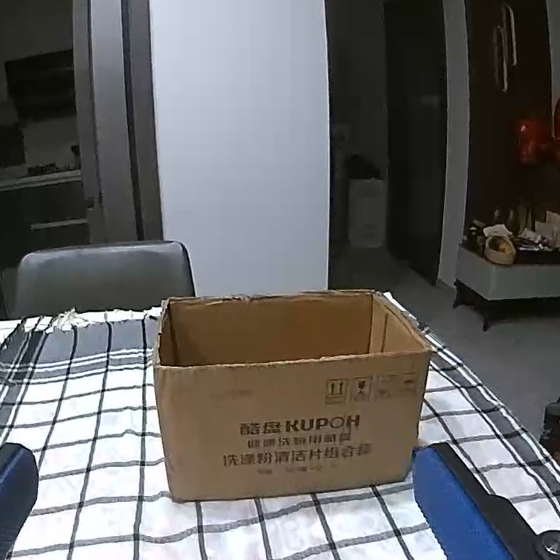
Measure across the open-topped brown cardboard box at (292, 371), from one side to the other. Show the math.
Real size ≈ 20.7 cm
Opposite edges: (289, 294), (298, 495)
Size in the image = sqrt((298 - 289)^2 + (495 - 294)^2) = 201 px
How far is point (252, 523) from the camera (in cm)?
38.5
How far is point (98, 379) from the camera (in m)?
0.630
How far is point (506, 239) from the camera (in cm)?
210.5
